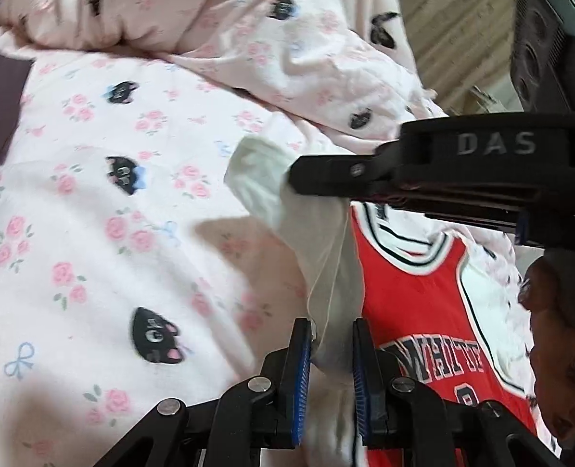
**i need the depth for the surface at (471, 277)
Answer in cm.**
34.2 centimetres

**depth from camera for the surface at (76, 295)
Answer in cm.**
10.2 centimetres

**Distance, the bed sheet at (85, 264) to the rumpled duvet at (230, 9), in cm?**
26.8 centimetres

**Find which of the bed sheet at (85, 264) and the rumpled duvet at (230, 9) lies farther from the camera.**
the rumpled duvet

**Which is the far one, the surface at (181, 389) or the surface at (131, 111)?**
the surface at (131, 111)

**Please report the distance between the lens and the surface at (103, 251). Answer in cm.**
12.3 centimetres

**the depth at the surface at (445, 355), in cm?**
21.6 centimetres

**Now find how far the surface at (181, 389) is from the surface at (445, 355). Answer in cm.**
21.9 centimetres

